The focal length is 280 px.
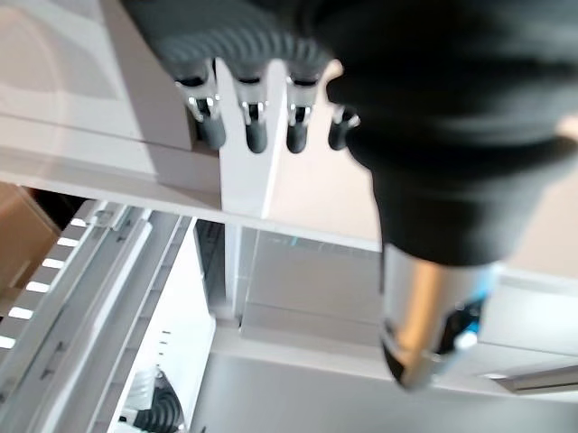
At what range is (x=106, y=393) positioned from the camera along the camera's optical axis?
325 mm

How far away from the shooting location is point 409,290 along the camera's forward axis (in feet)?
0.246

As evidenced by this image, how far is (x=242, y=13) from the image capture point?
63mm

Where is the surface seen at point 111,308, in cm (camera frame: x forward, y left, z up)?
(37.9, 24.6, -10.1)

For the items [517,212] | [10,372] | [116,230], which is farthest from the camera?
[116,230]

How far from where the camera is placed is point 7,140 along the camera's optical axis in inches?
12.18

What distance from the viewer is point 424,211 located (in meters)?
0.062

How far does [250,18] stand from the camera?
6.4 cm

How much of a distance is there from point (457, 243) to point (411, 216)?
0.011m

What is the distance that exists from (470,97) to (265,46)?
0.051 meters

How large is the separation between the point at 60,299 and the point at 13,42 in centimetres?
28.8

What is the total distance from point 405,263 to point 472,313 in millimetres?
22

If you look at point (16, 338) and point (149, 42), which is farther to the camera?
point (16, 338)

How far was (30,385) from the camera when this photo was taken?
1.029 ft

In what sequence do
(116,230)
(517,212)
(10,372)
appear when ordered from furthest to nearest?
1. (116,230)
2. (10,372)
3. (517,212)

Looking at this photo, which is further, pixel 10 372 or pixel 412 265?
pixel 10 372

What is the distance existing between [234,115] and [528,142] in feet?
0.709

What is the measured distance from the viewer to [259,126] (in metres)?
0.162

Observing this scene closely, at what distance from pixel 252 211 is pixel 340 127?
0.611 ft

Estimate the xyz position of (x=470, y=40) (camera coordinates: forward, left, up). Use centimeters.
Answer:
(4.4, -2.7, 3.0)

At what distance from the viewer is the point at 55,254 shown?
1.297 feet

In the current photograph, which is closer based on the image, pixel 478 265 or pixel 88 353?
pixel 478 265

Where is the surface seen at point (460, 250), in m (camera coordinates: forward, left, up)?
(0.063, -0.036, -0.004)
